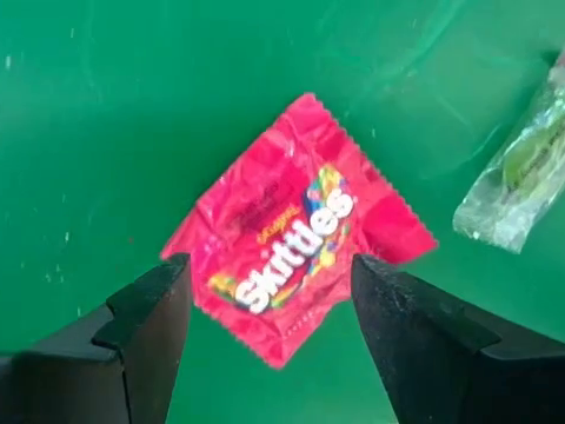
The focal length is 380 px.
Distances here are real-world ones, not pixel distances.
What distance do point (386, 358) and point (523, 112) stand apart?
108 millimetres

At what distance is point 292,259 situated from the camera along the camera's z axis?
0.147m

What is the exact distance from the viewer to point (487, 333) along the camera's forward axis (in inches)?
2.61

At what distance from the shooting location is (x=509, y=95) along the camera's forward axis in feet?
0.465

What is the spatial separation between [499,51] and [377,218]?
0.070m

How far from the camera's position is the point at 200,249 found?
0.142m

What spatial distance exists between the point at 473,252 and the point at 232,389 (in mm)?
122

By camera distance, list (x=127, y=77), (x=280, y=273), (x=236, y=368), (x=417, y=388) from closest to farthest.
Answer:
(x=417, y=388), (x=127, y=77), (x=280, y=273), (x=236, y=368)

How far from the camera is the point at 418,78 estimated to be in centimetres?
13.6

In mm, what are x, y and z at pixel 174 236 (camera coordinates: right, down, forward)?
(-42, 9, 145)

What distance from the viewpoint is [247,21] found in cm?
12.3

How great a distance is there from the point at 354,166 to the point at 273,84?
41 mm

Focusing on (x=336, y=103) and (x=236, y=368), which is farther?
(x=236, y=368)

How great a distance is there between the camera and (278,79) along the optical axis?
0.429 feet

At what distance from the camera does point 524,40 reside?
0.136 metres

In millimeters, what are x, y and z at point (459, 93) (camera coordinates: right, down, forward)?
(62, -42, 140)

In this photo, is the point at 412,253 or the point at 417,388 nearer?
the point at 417,388
